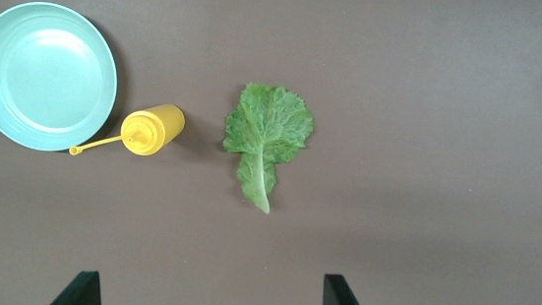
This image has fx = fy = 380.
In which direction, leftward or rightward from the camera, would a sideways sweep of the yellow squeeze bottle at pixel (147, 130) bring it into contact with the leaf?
rightward
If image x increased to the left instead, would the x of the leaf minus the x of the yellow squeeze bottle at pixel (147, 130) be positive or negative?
negative
